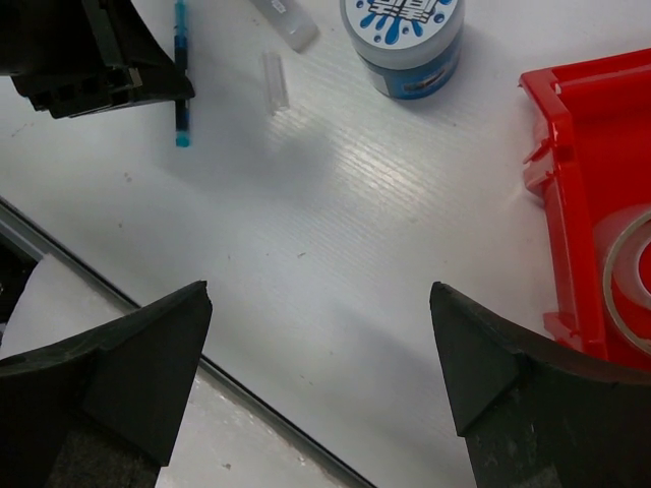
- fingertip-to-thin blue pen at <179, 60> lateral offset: 116 millimetres to the left.
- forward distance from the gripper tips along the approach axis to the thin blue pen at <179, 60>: 224 millimetres.
